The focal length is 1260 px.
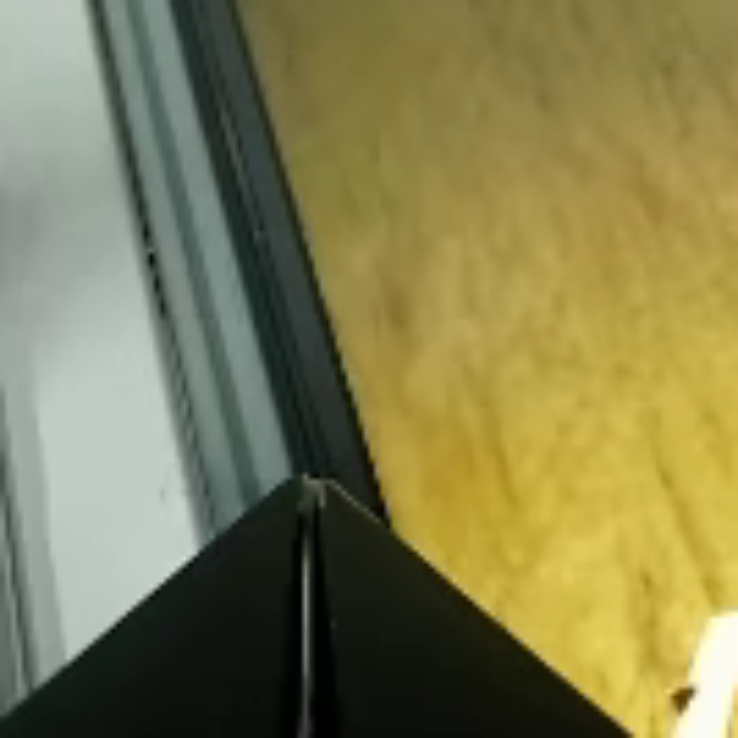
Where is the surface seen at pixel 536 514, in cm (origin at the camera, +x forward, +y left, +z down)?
(44.7, -5.9, 5.1)

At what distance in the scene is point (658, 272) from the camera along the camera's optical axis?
476 mm

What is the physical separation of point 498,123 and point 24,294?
233mm

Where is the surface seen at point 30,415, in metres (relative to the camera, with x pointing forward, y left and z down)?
(0.552, 0.150, 0.021)

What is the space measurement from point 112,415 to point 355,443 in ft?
0.382

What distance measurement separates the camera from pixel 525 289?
49.2cm

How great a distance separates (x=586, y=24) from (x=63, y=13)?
0.290m

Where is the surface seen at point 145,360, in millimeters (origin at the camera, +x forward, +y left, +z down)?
(543, 97, -4)

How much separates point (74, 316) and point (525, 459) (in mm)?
228

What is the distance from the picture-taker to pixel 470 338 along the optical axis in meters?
0.491

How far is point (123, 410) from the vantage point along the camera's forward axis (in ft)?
1.756

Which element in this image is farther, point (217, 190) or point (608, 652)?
point (217, 190)

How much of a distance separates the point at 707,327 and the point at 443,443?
0.339 feet

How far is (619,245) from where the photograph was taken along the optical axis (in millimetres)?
487

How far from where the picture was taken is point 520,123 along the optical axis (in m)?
0.531

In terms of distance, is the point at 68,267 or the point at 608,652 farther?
the point at 68,267

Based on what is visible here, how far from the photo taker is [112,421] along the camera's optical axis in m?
0.535

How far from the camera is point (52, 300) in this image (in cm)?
58.0

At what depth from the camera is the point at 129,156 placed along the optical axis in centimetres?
60.8

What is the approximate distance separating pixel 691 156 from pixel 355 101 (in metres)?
0.155
